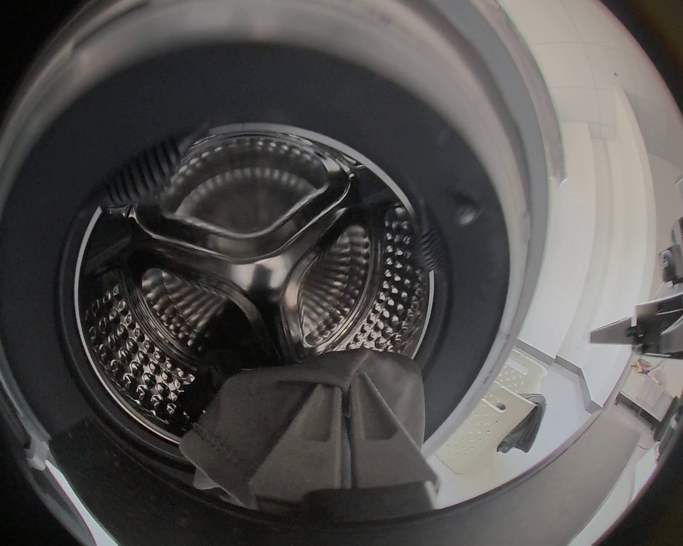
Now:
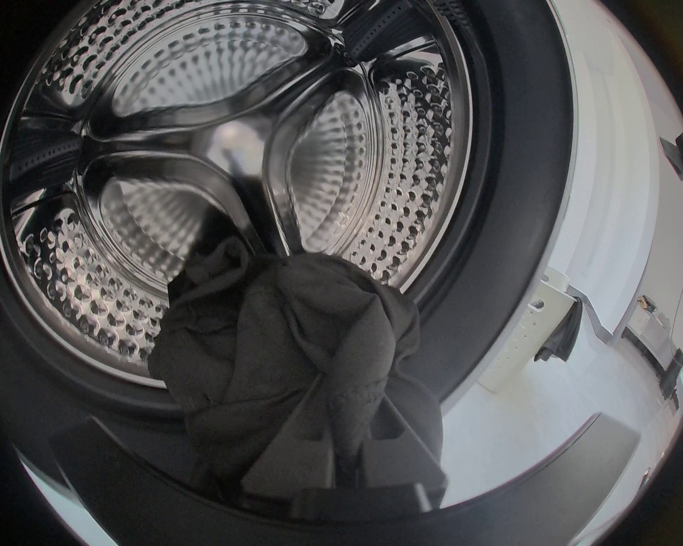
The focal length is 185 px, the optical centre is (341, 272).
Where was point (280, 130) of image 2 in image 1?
[297, 266]
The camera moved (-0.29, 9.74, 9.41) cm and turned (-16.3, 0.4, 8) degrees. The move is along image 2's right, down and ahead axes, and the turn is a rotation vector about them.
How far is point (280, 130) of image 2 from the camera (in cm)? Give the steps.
Same point in image 1: (297, 266)
Lens distortion: too large to triangulate
Depth: about 19.3 cm
